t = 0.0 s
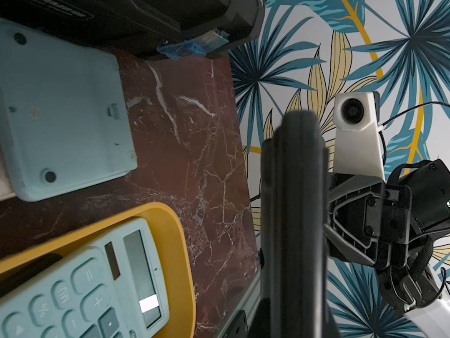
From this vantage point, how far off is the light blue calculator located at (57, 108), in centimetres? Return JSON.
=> {"result_cm": 25.2}
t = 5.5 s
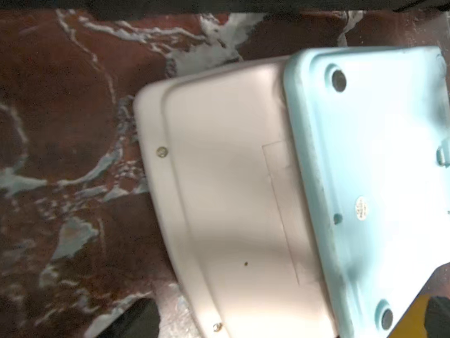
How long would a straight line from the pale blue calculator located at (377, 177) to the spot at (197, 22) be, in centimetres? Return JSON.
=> {"result_cm": 10.2}
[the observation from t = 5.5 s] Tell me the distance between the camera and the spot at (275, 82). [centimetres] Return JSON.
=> {"result_cm": 10.1}
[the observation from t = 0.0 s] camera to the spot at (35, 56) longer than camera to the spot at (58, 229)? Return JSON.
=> {"result": false}
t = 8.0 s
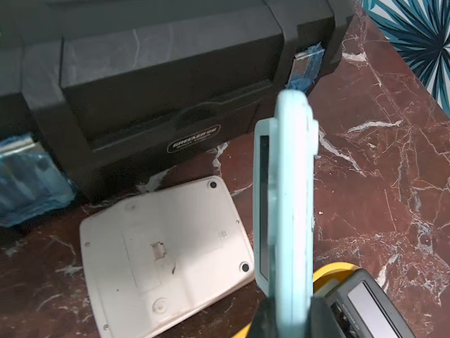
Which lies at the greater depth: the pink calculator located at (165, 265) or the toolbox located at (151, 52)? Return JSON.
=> {"result": "pink calculator"}
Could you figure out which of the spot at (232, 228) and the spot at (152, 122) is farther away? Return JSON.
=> {"result": "spot at (232, 228)"}
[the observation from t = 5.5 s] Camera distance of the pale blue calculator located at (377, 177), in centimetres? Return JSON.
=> {"result_cm": 10.8}
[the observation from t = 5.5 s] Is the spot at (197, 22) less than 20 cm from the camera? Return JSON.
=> {"result": true}
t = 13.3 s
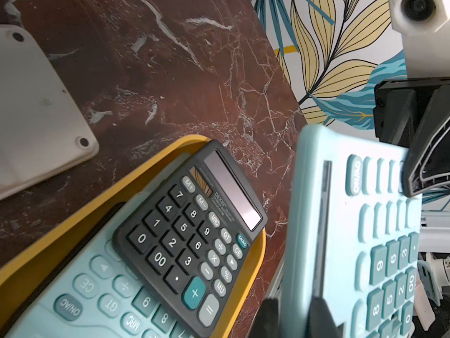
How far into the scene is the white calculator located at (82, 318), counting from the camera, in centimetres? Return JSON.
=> {"result_cm": 21.8}
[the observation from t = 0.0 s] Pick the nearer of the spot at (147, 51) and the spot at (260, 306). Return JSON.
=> {"result": "spot at (260, 306)"}
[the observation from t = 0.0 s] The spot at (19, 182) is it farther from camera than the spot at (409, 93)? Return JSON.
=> {"result": false}
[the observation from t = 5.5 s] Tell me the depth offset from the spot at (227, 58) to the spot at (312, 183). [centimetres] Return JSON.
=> {"result_cm": -3.5}
